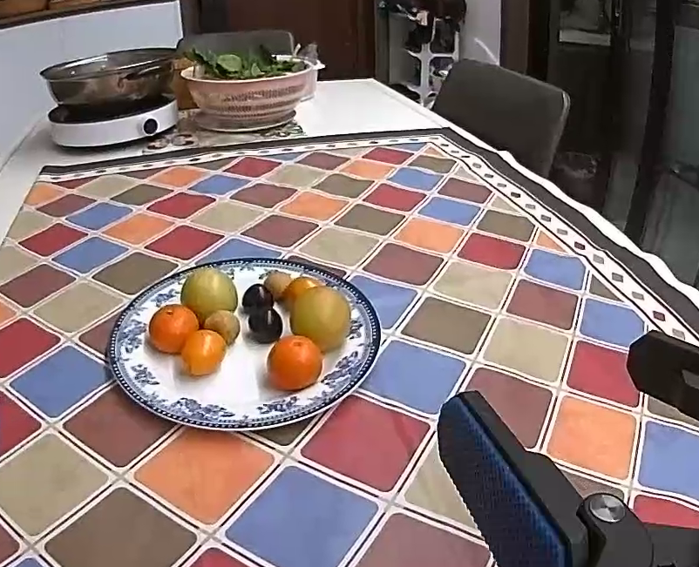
1. Tell me the distance between the camera and the point at (191, 19). (Unit: centimeters)
199.6
2. Which one is less deep in the scene, the point at (177, 136) or the point at (125, 433)?
point at (125, 433)
3. What's the range from the camera to the point at (639, 145) in centimeters?
154.3
4. Depth to the point at (518, 243), please. (Unit: centimeters)
59.7
5. Estimate the real-world distance between the point at (191, 19) and the point at (518, 243). (Unit: centimeters)
194.7
6. The point at (177, 136) and the point at (648, 205): distance in centimeters?
139.3
7. What's the camera's distance to the point at (314, 475) in centimeters?
32.4
